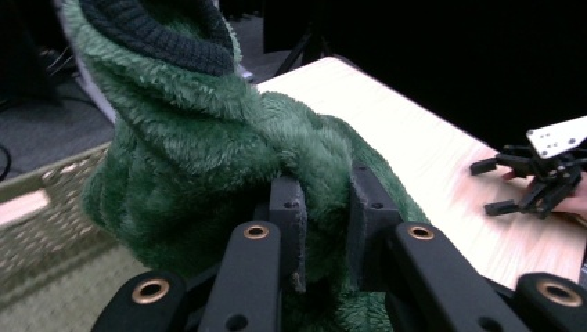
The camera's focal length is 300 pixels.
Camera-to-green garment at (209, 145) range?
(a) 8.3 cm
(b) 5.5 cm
a
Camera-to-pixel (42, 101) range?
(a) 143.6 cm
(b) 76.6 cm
a
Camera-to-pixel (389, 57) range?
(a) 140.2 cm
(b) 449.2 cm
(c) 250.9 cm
a
